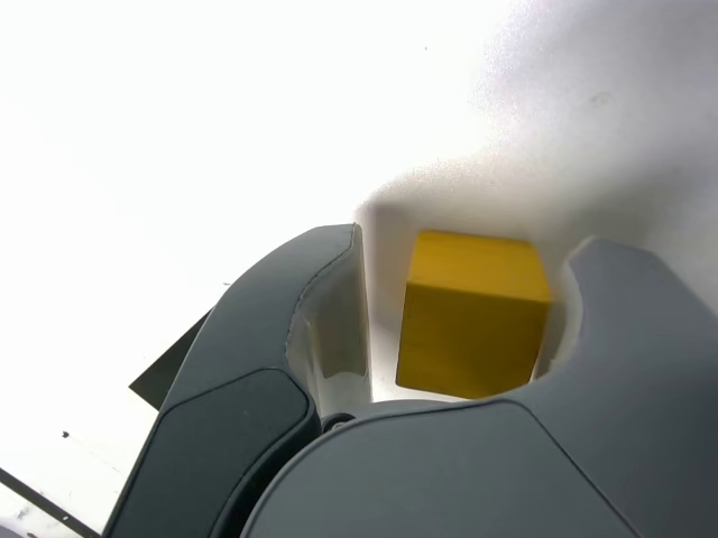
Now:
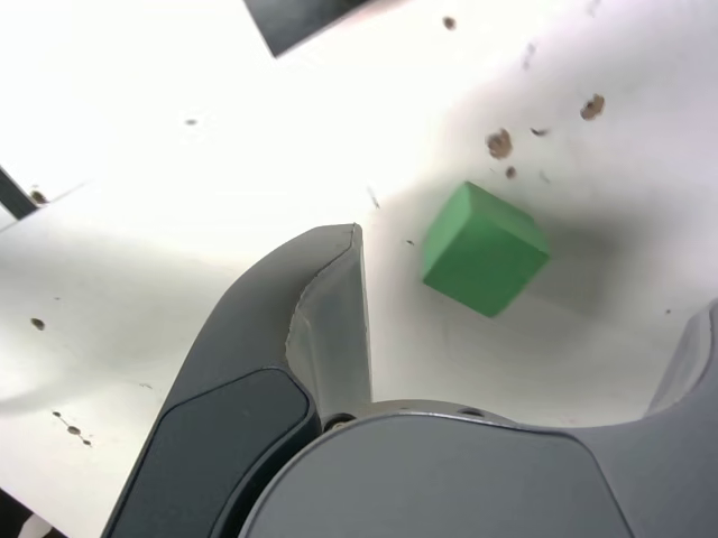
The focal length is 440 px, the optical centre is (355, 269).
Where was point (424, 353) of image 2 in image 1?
out of view
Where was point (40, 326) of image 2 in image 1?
out of view
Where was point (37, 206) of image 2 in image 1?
out of view
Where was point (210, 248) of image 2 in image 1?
out of view
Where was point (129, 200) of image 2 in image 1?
out of view
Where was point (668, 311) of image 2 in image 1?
out of view
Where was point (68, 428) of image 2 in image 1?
out of view
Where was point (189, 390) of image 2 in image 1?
on the gripper
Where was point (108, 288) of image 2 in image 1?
out of view
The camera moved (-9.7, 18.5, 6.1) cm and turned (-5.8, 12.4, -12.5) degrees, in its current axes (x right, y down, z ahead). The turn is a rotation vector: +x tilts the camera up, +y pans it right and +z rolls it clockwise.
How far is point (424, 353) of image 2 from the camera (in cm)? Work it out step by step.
Same point in image 1: out of view, so can't triangulate
Estimated depth: about 27.0 cm
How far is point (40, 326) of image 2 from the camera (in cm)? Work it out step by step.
Same point in image 1: out of view, so can't triangulate
Estimated depth: about 30.5 cm
